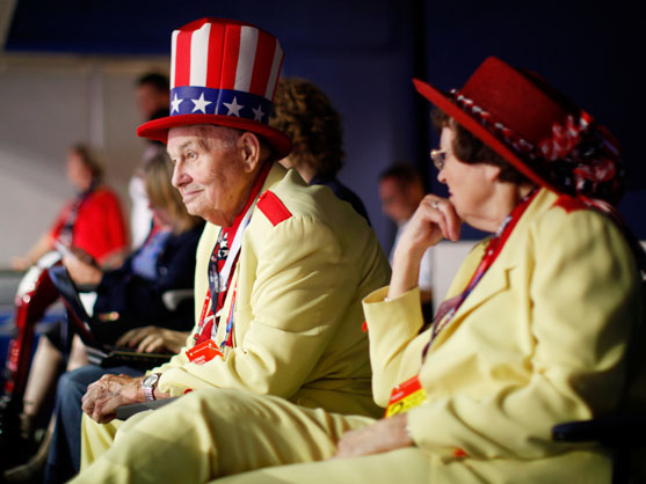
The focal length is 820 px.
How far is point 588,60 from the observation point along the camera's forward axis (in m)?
3.09

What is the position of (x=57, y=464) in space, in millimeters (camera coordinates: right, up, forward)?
(-789, -663, 2442)

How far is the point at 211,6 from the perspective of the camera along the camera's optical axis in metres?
5.29

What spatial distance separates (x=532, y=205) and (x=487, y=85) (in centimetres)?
25

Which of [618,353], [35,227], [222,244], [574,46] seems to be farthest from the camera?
[35,227]

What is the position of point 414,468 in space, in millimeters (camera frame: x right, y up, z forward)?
(168, -416, 1503)

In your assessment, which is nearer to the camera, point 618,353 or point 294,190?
point 618,353

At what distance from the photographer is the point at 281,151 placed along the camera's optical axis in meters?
2.34

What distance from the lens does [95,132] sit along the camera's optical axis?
8.58 m

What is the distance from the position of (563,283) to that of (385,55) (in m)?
4.47

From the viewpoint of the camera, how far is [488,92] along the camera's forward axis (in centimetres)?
160

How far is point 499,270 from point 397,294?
350 mm

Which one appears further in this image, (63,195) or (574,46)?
(63,195)

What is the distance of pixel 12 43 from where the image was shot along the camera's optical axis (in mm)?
5462

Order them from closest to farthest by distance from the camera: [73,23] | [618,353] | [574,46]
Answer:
1. [618,353]
2. [574,46]
3. [73,23]

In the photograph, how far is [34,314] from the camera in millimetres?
3523

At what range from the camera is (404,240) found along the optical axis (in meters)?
1.84

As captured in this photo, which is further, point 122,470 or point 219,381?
point 219,381

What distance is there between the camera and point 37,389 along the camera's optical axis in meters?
4.00

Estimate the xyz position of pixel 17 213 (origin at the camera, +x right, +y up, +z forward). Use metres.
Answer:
(-3.11, 0.29, 8.38)

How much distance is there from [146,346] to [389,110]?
342cm

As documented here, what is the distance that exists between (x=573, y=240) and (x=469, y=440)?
0.40 m

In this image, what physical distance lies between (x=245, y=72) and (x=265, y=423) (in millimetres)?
1037
